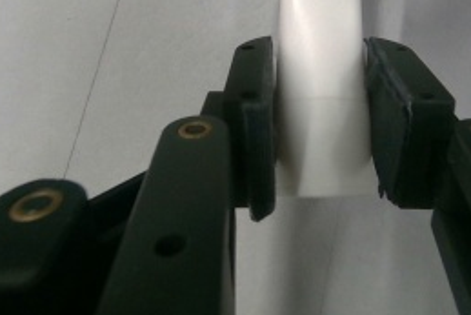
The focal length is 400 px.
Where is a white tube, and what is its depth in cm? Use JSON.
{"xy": [326, 166], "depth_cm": 7.9}
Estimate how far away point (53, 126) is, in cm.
13.6
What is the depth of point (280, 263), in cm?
12.3
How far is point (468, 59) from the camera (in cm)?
13.1
